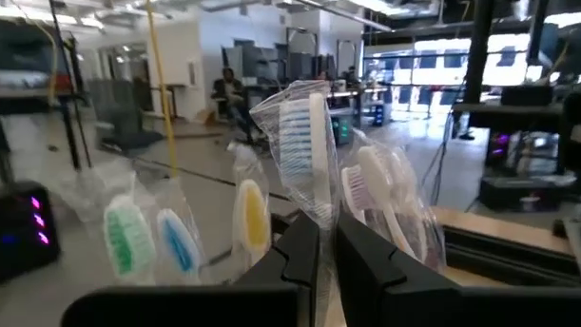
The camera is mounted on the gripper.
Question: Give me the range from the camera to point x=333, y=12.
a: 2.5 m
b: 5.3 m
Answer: b: 5.3 m

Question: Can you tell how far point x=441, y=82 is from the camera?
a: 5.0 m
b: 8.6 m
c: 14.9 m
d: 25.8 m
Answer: a: 5.0 m

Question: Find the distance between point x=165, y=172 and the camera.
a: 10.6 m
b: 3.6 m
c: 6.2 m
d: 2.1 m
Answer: b: 3.6 m

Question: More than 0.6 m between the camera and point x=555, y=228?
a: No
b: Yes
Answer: a: No

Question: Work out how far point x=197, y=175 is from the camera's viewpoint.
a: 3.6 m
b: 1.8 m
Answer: a: 3.6 m

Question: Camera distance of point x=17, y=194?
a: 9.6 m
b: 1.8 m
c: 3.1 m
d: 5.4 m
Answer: b: 1.8 m

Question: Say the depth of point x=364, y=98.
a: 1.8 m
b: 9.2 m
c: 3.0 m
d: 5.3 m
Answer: d: 5.3 m

